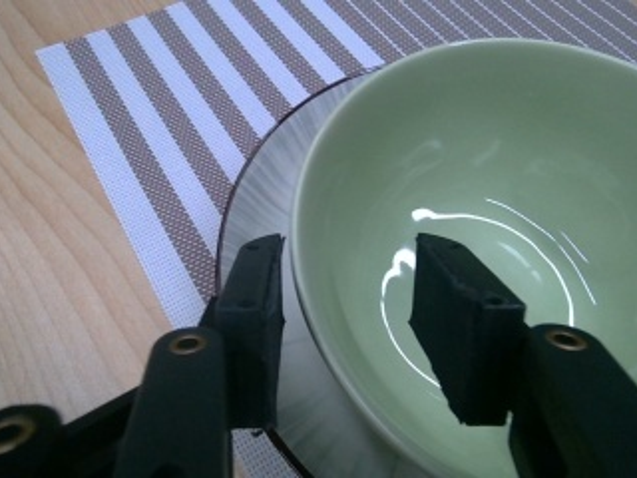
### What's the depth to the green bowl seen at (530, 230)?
It's roughly 15.9 centimeters from the lens.

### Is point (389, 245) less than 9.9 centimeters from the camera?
No

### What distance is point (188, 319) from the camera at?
About 16.1 centimeters from the camera.

